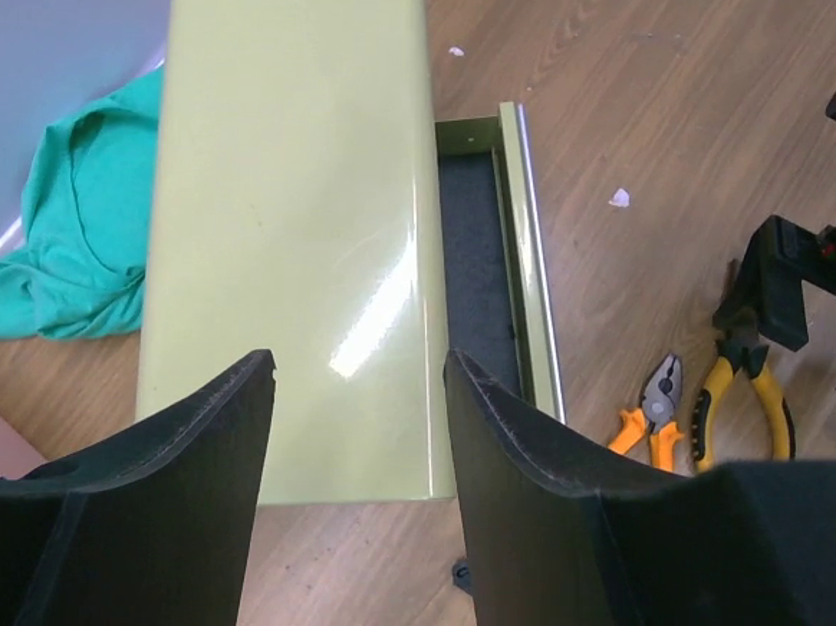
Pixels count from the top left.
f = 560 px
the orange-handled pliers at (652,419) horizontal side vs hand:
right
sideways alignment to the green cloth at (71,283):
left by 24.1 cm
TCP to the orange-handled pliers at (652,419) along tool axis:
10.3 cm
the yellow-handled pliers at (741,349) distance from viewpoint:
40.2 cm
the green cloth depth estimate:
44.7 cm
